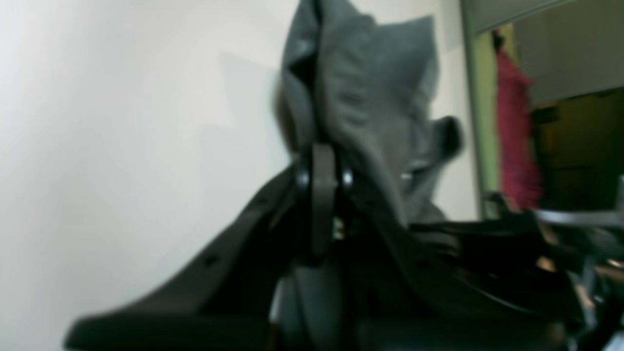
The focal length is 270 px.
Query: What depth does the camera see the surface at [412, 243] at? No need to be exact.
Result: 70 millimetres
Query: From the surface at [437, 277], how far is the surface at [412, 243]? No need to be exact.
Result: 12 millimetres
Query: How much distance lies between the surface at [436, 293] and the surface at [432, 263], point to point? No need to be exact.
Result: 10 millimetres
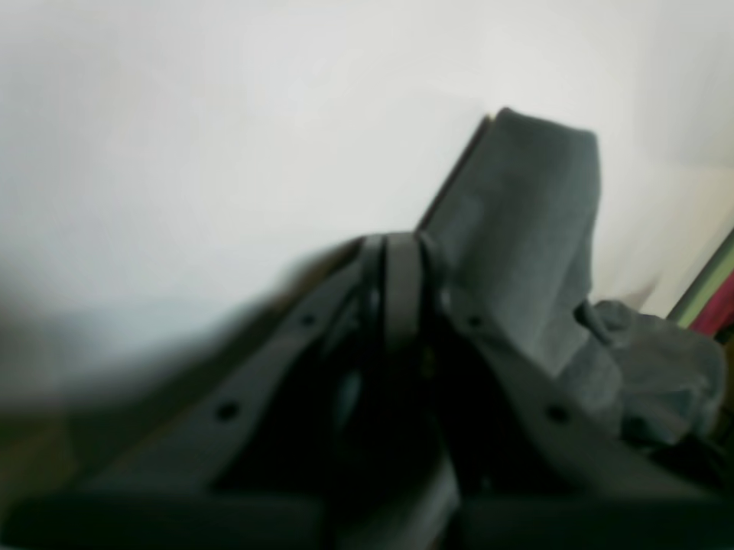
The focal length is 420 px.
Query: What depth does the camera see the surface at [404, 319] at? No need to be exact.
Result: 95 millimetres
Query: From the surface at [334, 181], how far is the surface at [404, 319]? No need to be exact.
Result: 35 millimetres
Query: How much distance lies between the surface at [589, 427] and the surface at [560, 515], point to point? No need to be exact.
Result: 24 millimetres
